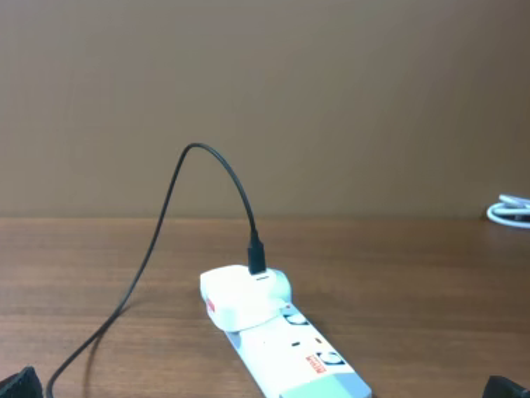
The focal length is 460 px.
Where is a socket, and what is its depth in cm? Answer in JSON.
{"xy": [286, 358], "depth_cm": 34.6}
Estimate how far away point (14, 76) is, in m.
0.574
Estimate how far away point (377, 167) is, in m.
0.622
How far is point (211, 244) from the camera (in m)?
0.575
